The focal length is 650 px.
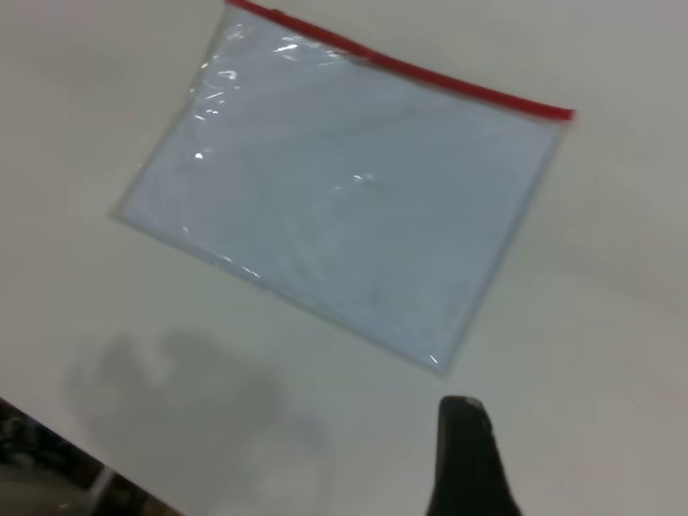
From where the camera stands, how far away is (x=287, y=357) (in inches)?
19.01

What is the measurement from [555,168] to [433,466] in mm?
241

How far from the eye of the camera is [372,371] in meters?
0.466

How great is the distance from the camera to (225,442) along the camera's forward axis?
0.467 meters

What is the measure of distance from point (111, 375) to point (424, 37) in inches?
15.18

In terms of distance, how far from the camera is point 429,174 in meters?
0.521

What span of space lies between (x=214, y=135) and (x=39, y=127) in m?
0.177

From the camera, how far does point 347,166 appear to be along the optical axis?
539 millimetres

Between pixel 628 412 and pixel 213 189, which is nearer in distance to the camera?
pixel 628 412

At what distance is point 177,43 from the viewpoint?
0.628 metres

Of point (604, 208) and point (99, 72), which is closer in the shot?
point (604, 208)

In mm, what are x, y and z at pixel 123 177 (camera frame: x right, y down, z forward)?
(-189, -75, 578)

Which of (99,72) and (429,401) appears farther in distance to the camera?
(99,72)

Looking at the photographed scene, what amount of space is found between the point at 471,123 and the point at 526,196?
0.080m

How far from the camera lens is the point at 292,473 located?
0.449 m

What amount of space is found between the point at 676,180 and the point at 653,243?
0.055 m

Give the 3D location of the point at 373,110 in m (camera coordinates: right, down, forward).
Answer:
(0.030, -0.130, 0.556)

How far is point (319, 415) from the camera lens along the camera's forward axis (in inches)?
18.14

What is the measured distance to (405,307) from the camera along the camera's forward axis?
0.480m

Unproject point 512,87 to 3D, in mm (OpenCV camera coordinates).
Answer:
(142, -144, 538)

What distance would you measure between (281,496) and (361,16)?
0.418 meters
